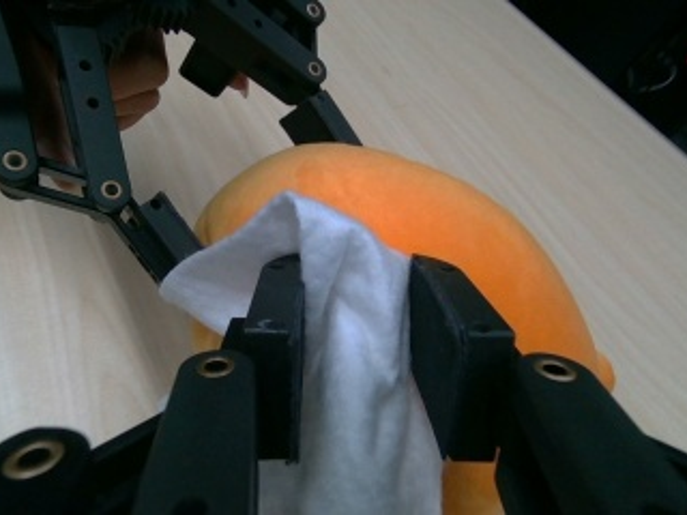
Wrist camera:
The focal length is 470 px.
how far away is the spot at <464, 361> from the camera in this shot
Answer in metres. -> about 0.072 m
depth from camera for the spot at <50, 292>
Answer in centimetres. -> about 20.5 cm
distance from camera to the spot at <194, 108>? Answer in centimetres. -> about 30.5 cm
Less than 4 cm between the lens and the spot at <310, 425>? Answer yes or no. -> no
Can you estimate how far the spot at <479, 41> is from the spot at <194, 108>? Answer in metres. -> about 0.322 m
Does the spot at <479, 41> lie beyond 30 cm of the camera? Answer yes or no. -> yes
